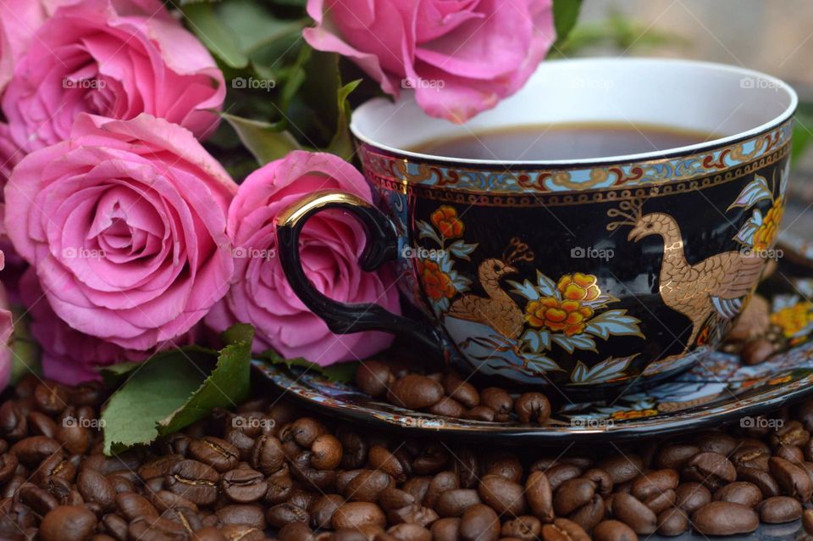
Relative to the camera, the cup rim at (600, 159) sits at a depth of 25 cm.
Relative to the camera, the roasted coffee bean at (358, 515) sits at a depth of 25 cm.
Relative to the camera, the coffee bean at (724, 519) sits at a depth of 25 cm.
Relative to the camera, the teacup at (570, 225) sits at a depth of 26 cm.
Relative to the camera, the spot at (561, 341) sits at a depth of 27 cm.
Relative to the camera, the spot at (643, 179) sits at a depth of 26 cm.
